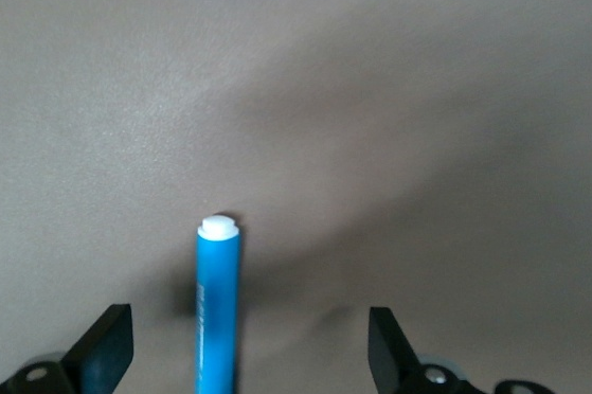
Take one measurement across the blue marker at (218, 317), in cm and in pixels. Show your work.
Real size ≈ 1.6 cm
Opposite edges: (196, 317), (237, 318)
Size in pixels = sqrt((237 - 196)^2 + (318 - 317)^2) = 41 px
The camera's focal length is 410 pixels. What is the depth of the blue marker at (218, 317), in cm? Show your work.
Depth = focal length * real size / size in pixels = 410 * 1.6 / 41 = 16.0 cm
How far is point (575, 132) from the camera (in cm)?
15.0
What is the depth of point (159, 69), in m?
0.154
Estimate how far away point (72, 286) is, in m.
0.170
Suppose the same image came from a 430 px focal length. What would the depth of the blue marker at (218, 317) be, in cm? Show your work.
Depth = focal length * real size / size in pixels = 430 * 1.6 / 41 = 16.8 cm
